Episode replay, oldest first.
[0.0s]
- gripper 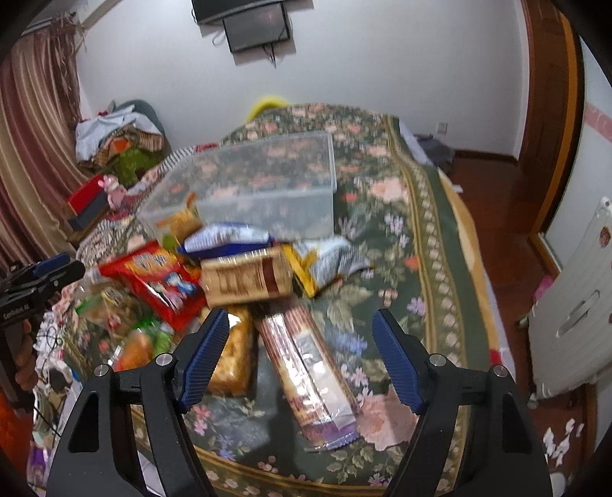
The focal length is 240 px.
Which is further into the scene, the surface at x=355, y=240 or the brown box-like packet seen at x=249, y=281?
the surface at x=355, y=240

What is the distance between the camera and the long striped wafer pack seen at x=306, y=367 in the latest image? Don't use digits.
sixteen centimetres

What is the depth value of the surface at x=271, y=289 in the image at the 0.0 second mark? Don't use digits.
nineteen centimetres

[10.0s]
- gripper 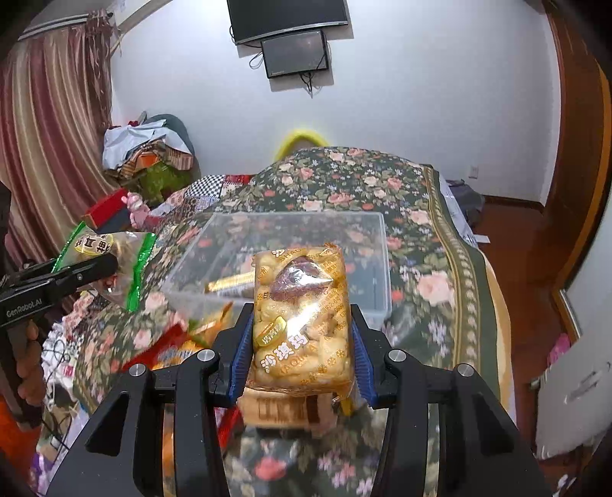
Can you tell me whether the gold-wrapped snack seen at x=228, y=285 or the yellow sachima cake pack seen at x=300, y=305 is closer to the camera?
the yellow sachima cake pack

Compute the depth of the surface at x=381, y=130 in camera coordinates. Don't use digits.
one hundred thirty-five centimetres

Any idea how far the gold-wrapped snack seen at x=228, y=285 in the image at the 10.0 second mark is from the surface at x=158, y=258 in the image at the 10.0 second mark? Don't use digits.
thirty-four centimetres

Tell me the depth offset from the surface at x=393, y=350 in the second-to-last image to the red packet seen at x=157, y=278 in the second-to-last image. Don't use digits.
twelve centimetres

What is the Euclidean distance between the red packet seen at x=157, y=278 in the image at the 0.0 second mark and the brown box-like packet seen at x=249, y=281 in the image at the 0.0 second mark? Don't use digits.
ten centimetres

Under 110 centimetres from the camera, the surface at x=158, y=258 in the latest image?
yes

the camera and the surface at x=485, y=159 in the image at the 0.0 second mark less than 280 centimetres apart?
yes

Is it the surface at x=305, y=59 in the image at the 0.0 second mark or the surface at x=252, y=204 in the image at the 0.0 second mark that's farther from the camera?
the surface at x=305, y=59 in the image at the 0.0 second mark

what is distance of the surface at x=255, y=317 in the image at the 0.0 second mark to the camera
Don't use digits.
twenty-one centimetres

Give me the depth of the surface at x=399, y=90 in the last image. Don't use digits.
one hundred thirteen centimetres

